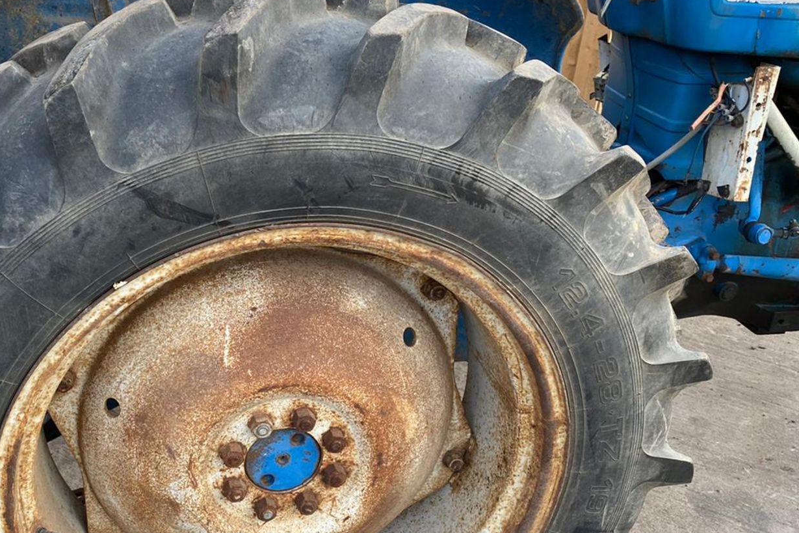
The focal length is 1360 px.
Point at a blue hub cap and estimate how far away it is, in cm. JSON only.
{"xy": [284, 460], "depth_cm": 172.6}
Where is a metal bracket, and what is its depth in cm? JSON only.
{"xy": [740, 138], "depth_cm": 217.5}
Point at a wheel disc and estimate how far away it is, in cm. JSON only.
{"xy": [280, 465], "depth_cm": 172.8}
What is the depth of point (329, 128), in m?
1.524
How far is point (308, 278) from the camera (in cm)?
172.7
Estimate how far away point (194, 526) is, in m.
1.750
